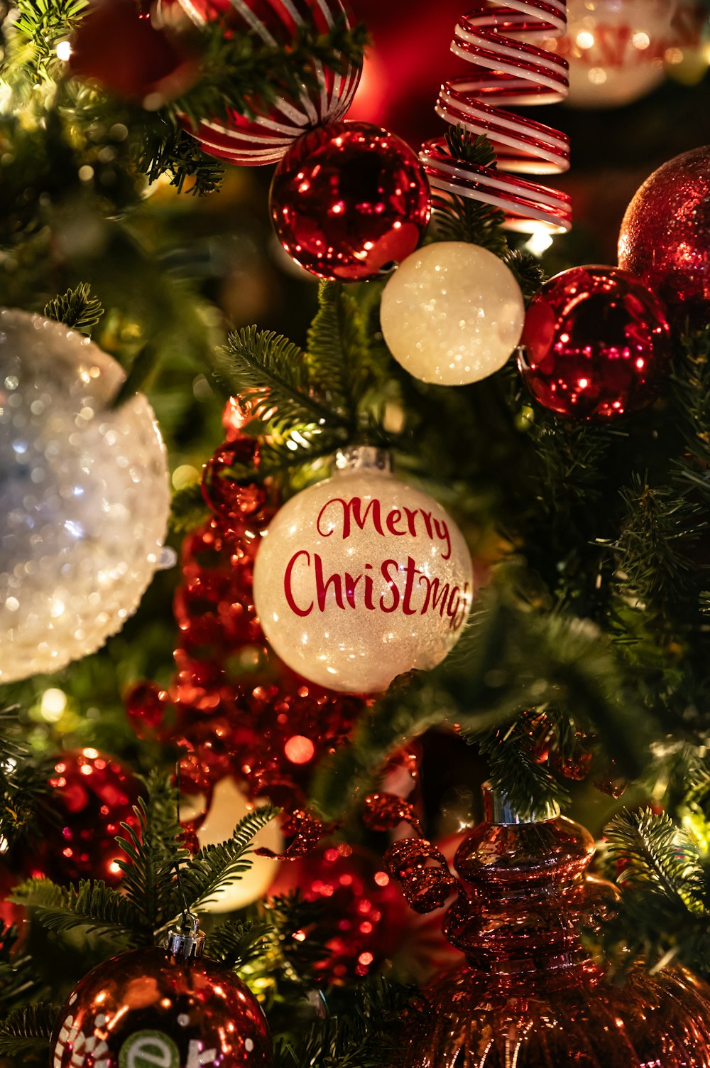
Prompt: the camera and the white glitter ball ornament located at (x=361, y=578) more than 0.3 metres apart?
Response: yes

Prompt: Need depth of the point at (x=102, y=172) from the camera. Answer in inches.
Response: approx. 17.3 inches

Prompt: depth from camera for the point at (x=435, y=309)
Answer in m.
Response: approx. 0.500 metres

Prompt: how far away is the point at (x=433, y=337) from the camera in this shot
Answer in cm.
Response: approx. 50.2 centimetres

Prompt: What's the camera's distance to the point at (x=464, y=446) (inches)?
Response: approx. 23.0 inches

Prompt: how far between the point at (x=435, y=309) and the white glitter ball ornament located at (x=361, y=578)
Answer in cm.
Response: approx. 9.8 centimetres

